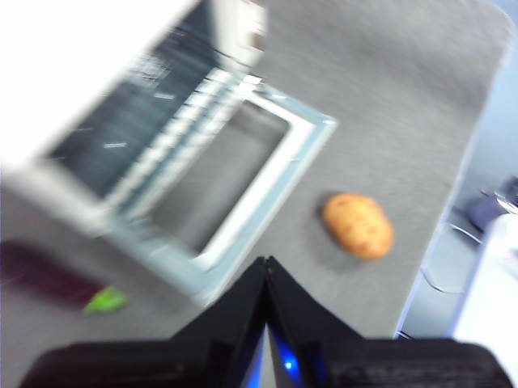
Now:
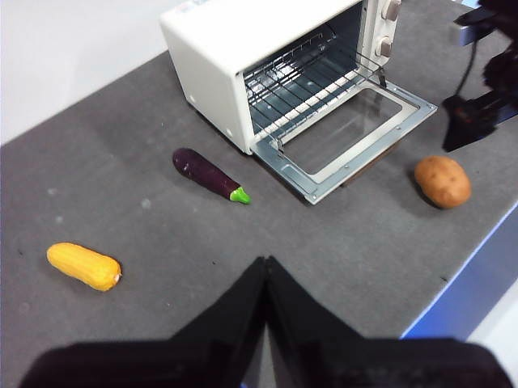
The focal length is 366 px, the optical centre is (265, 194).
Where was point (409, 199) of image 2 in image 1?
[323, 250]
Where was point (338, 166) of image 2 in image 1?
[230, 237]
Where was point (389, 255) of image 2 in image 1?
hidden
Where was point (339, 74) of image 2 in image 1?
[205, 78]
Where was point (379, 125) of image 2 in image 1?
[270, 148]
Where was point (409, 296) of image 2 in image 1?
out of view
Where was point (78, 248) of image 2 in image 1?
out of view
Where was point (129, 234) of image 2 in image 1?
out of view
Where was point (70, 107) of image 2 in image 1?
out of view
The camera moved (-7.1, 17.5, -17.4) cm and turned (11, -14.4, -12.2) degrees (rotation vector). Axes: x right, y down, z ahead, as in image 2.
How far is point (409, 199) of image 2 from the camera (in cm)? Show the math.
Match in image 1: (323, 250)
Lens distortion: small
With the camera's turn undone = (323, 250) rotated by (-11, 14.4, 12.2) degrees = (406, 355)
Shift in y = 355 - 199 = 156 px
Pixels from centre = 355 - 194 = 161 px
Depth = (focal length * move down - pixels from centre * move ahead) / shift = (366 * 17.5 - 161 * (-17.4)) / 156 = (6405 - (-2801.4)) / 156 = 9206.4 / 156 = 59.0 cm
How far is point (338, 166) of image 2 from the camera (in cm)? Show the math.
Match in image 1: (230, 237)
Lens distortion: small
With the camera's turn undone = (230, 237) rotated by (-11, 14.4, 12.2) degrees = (306, 312)
Shift in y = 312 - 166 = 146 px
Pixels from centre = 312 - 194 = 118 px
Depth = (focal length * move down - pixels from centre * move ahead) / shift = (366 * 17.5 - 118 * (-17.4)) / 146 = (6405 - (-2053.2)) / 146 = 8458.2 / 146 = 57.9 cm
